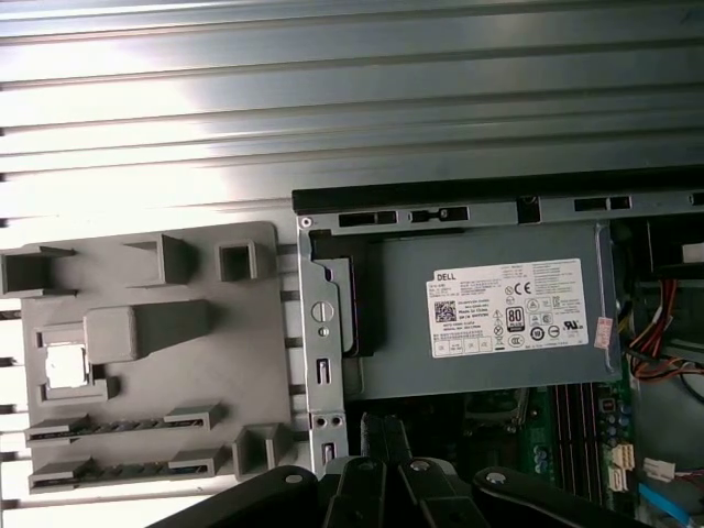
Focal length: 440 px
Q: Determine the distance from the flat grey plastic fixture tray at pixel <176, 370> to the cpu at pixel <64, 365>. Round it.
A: A string stretched from the flat grey plastic fixture tray at pixel <176, 370> to the cpu at pixel <64, 365> would measure 0.09 metres.
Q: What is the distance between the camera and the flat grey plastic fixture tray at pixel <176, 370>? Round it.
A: The range from the camera to the flat grey plastic fixture tray at pixel <176, 370> is 0.36 metres.
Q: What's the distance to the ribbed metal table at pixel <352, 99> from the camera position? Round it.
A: Looking through the camera, the ribbed metal table at pixel <352, 99> is about 0.38 metres away.
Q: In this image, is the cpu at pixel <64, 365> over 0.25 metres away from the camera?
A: Yes.
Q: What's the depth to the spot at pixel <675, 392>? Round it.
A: The photo places the spot at pixel <675, 392> at a depth of 0.37 metres.
